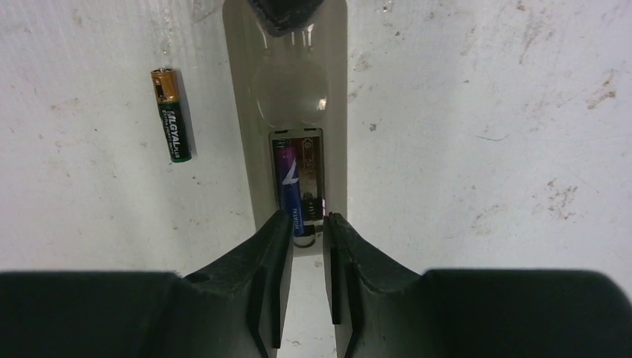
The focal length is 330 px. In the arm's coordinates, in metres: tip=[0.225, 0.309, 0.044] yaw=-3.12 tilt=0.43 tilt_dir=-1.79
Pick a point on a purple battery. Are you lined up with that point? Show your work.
Purple battery: pixel (284, 151)
Going straight down, the gripper lands at: (305, 206)
Gap right in the image ~ -0.008 m
Gap up in the image ~ 0.029 m
Image right, in the arm's axes = (cos(yaw), sin(yaw)) = (cos(-3.12), sin(-3.12)) = (-1.000, -0.022)
Image up, in the arm's axes = (-sin(yaw), cos(yaw)) = (0.022, -1.000)
Move = gap right * image right + gap up * image up = -0.008 * (-1.000, -0.022) + 0.029 * (0.022, -1.000) = (0.009, -0.029) m
New position = tip + move = (0.225, 0.309) + (0.009, -0.029) = (0.234, 0.280) m
Distance to move = sqrt(0.009**2 + (-0.029)**2) = 0.030 m
Lined up (within 0.02 m)? 0.030 >= 0.02, so no
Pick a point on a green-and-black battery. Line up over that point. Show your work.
Green-and-black battery: pixel (163, 76)
Going straight down, the gripper lands at: (305, 206)
Gap right in the image ~ -0.059 m
Gap up in the image ~ 0.060 m
Image right, in the arm's axes = (cos(yaw), sin(yaw)) = (cos(-3.12), sin(-3.12)) = (-1.000, -0.022)
Image up, in the arm's axes = (-sin(yaw), cos(yaw)) = (0.022, -1.000)
Move = gap right * image right + gap up * image up = -0.059 * (-1.000, -0.022) + 0.060 * (0.022, -1.000) = (0.060, -0.059) m
New position = tip + move = (0.225, 0.309) + (0.060, -0.059) = (0.285, 0.250) m
Distance to move = sqrt(0.060**2 + (-0.059)**2) = 0.084 m
Lined up to begin with (within 0.02 m)? 0.084 >= 0.02, so no
